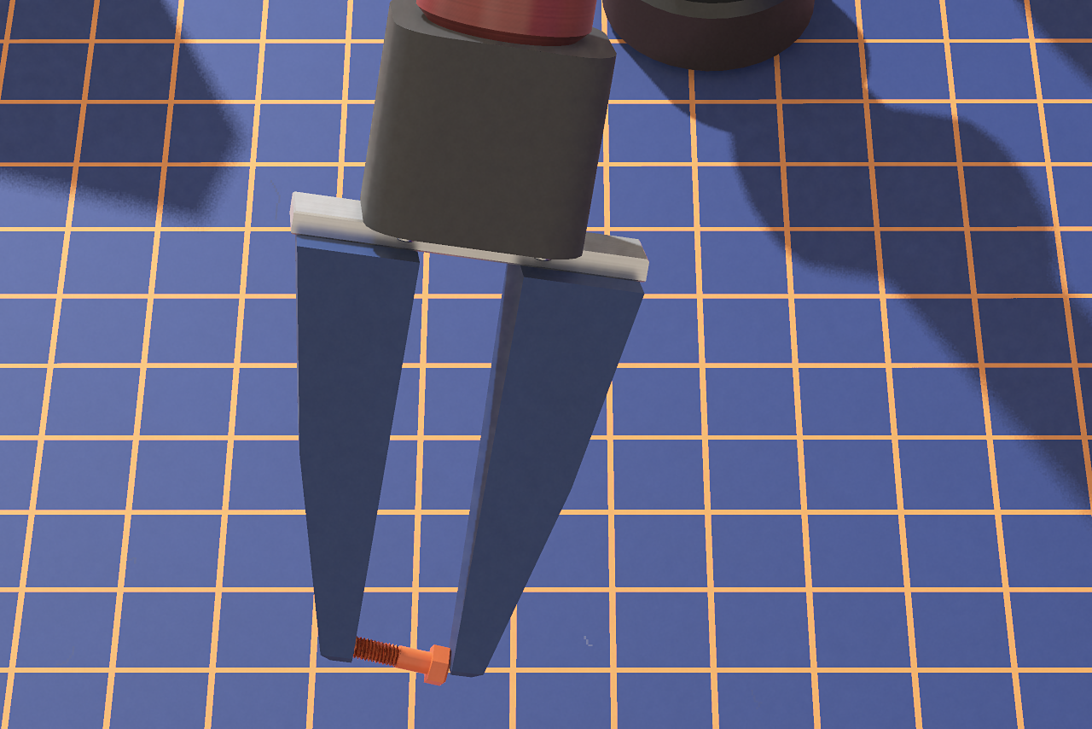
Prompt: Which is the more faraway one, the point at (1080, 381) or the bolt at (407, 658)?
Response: I think the point at (1080, 381).

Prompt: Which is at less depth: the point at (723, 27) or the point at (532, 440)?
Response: The point at (532, 440) is in front.

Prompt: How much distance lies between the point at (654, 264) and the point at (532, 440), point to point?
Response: ~376 mm

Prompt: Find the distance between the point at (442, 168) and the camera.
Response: Roughly 819 mm.

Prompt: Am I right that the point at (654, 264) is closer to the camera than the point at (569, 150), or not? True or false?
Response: false

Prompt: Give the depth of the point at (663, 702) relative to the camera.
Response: Its depth is about 1095 mm.

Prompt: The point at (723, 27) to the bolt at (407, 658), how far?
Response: It comes to 446 mm.

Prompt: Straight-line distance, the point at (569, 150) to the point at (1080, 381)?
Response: Approximately 409 mm.

